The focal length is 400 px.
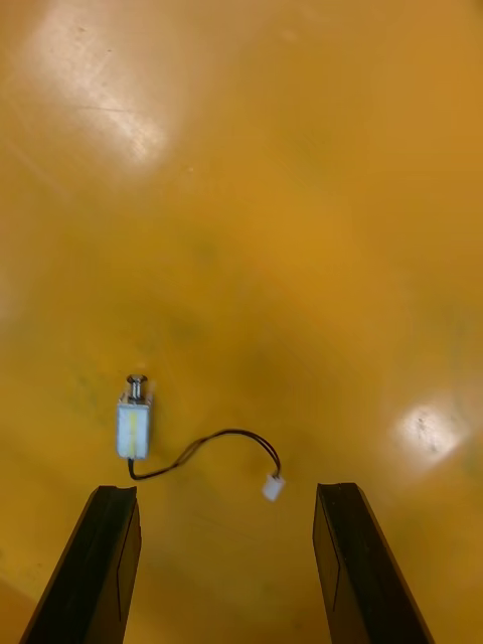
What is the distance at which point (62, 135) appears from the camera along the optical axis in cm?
12.0

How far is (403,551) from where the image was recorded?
0.168m

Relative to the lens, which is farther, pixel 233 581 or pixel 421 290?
pixel 233 581

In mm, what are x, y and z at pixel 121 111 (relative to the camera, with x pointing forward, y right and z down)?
(120, -34, -62)

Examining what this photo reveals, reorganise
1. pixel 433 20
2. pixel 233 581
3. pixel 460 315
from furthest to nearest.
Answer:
pixel 233 581 → pixel 460 315 → pixel 433 20

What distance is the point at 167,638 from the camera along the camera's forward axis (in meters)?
0.170

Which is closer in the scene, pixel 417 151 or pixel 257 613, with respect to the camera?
pixel 417 151

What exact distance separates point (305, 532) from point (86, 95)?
179 millimetres

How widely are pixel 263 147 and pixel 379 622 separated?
0.121 m

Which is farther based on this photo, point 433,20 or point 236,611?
point 236,611

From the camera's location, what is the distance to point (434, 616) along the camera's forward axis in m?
0.177

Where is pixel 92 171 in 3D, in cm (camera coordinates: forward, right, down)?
(12.4, -4.4, -4.4)

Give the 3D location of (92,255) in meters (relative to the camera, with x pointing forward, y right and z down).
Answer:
(0.130, -0.046, -0.019)

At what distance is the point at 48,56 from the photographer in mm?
115

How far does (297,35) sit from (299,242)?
0.062m

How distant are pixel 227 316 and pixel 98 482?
0.082 metres

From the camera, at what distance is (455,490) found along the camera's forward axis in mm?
162

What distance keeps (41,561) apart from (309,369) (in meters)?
0.132

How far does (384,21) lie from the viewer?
4.70 inches

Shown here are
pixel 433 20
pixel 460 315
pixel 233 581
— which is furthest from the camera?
pixel 233 581

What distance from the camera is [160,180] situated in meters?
0.126

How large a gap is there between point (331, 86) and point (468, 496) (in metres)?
0.168

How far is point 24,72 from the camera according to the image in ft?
0.380
